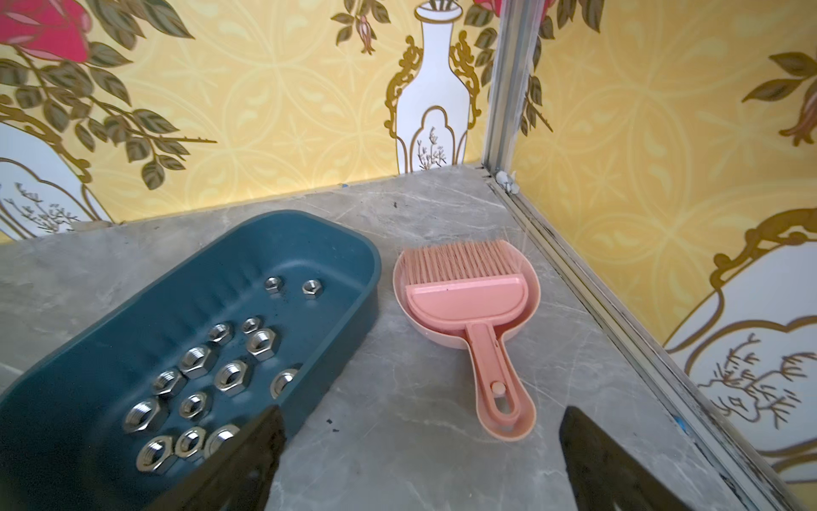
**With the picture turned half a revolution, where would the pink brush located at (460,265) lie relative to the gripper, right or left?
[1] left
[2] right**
[1]

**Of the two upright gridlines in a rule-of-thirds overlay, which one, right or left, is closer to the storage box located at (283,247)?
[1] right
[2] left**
[2]

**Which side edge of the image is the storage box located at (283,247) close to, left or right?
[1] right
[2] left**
[2]

